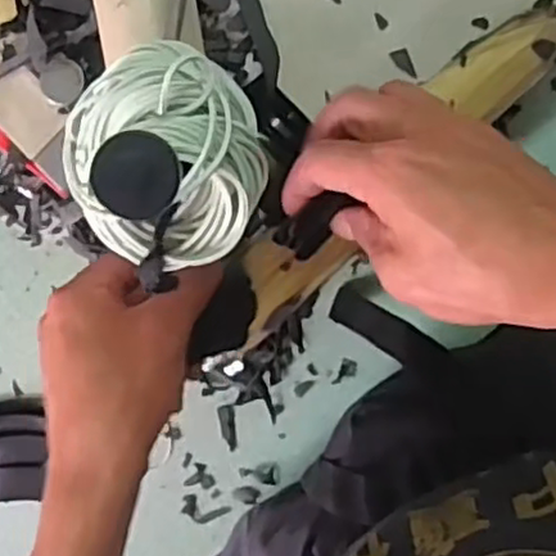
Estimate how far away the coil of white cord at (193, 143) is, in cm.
23.6
